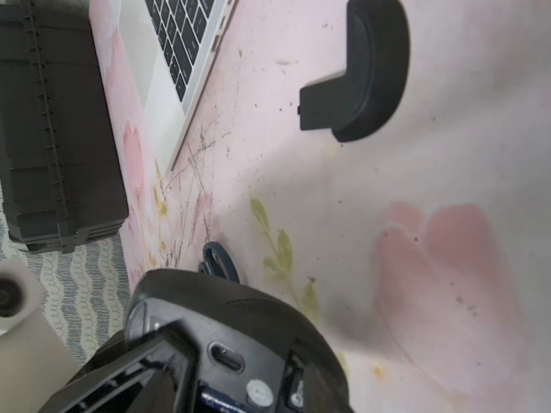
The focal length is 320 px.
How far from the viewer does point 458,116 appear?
0.112 metres

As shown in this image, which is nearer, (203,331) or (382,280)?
(203,331)

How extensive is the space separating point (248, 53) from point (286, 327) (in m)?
0.154

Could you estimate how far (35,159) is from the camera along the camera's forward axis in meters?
0.464

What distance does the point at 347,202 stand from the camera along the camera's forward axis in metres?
0.153

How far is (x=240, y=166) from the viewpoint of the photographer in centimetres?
22.1

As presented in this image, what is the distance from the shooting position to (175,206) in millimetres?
339

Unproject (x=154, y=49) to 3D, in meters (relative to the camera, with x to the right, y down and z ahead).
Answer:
(-0.123, -0.146, 0.302)

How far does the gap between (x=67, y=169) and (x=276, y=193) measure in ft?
1.524

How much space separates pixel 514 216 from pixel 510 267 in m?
0.015

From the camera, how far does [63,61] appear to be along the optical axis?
0.533m

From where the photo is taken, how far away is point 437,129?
4.64 inches

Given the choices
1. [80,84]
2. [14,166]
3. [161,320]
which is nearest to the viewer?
[161,320]

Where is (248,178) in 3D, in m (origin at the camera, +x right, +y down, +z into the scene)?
(-0.020, -0.018, 0.215)

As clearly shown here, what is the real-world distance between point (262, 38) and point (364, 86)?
0.276 ft

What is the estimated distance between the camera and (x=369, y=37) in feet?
0.411

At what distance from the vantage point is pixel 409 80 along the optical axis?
123 millimetres

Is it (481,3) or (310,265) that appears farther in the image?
(310,265)

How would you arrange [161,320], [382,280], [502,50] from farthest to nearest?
[382,280] → [161,320] → [502,50]

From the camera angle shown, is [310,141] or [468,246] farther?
[310,141]

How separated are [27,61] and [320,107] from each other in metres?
0.600

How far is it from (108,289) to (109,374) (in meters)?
0.640

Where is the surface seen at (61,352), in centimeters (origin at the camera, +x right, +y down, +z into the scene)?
(-12.6, 8.0, 16.9)
